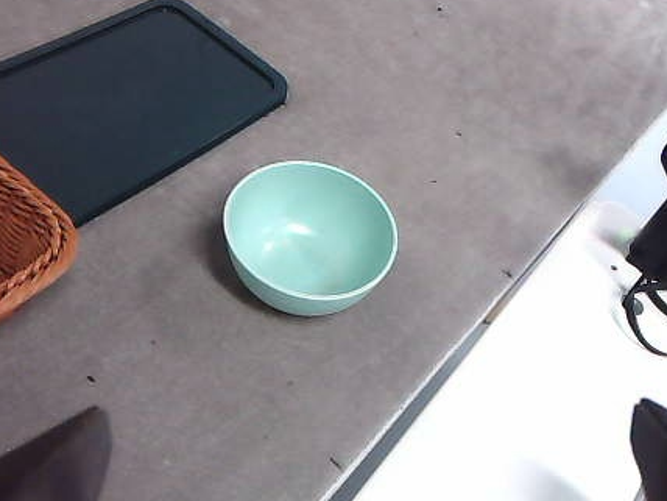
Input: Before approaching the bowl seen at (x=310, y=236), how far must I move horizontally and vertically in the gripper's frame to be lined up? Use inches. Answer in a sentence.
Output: The sideways and vertical offset from the gripper's axis to the bowl seen at (x=310, y=236) is 1.9 in left and 4.2 in down.
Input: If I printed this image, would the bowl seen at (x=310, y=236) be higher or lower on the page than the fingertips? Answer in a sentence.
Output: In the image, the bowl seen at (x=310, y=236) appears higher than the fingertips.
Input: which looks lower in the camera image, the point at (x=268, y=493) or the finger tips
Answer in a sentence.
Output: In the camera image, the point at (x=268, y=493) appears lower than the finger tips.
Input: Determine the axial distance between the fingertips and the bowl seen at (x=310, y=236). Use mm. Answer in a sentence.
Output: The approach depth from the fingertips to the bowl seen at (x=310, y=236) is about 403 mm.
